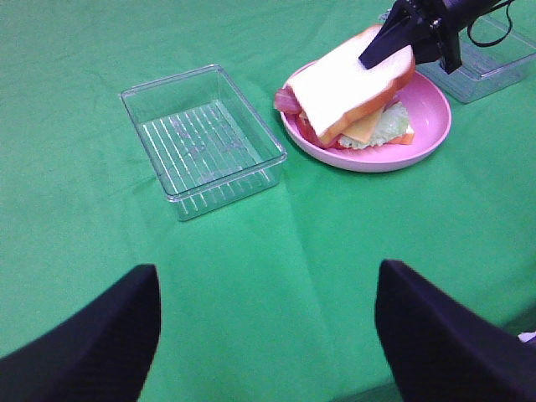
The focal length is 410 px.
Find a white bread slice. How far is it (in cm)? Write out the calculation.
Position in the image: (336, 91)
Edges: (306, 113), (407, 46)
Apparent size = sqrt((407 - 306)**2 + (113 - 46)**2) = 121 px
Real size ~ 12.7 cm
Depth = focal length * real size / apparent size = 410 * 12.7 / 121 = 43.0 cm
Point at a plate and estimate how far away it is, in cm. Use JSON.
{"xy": [427, 105], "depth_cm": 53.8}
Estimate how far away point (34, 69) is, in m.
0.614
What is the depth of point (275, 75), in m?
0.606
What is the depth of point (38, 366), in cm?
6.9
